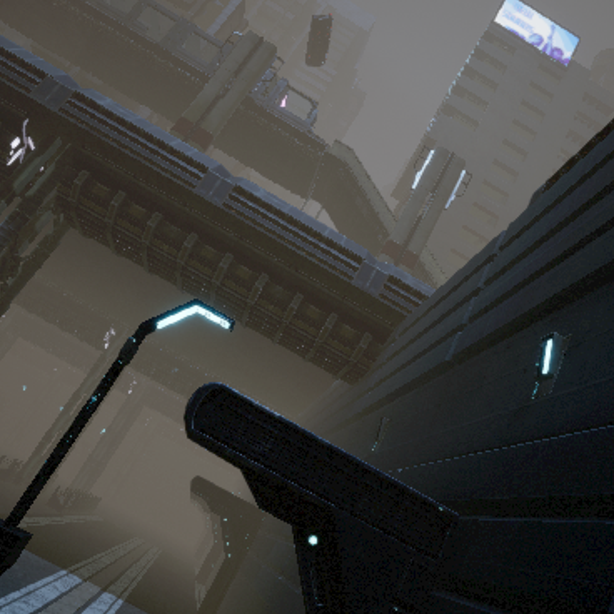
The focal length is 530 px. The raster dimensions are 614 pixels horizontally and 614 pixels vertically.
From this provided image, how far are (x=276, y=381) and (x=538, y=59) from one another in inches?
2068

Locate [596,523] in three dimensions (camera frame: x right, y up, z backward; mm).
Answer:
(2402, -1802, -4222)

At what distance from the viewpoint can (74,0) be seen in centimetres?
3618

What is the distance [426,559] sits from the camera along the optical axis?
6.10 meters

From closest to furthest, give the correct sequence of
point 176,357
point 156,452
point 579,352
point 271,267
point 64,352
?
point 579,352 < point 271,267 < point 176,357 < point 64,352 < point 156,452

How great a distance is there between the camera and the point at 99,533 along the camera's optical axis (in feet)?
100

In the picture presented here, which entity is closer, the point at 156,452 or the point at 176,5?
the point at 176,5

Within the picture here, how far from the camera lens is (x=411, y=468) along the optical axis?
906cm

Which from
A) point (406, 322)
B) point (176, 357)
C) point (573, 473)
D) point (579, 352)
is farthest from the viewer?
point (176, 357)

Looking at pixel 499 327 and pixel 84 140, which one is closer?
pixel 499 327

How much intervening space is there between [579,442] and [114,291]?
29.3 m

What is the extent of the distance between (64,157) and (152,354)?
19.9 metres

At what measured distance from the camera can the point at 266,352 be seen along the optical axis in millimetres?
27424

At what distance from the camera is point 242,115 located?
3633 cm

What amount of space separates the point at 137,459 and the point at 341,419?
55503mm

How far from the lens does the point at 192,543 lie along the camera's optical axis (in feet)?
220

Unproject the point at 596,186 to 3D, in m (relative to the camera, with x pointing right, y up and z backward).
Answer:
(4.48, 1.82, -8.46)

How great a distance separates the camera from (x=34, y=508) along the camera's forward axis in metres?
27.0

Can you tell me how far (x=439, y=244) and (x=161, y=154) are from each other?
3683 centimetres

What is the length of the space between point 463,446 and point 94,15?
38329 mm

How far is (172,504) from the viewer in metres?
68.3

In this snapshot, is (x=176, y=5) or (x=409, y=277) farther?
(x=176, y=5)

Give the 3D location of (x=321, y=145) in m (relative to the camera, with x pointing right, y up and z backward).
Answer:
(0.94, 10.18, -35.98)
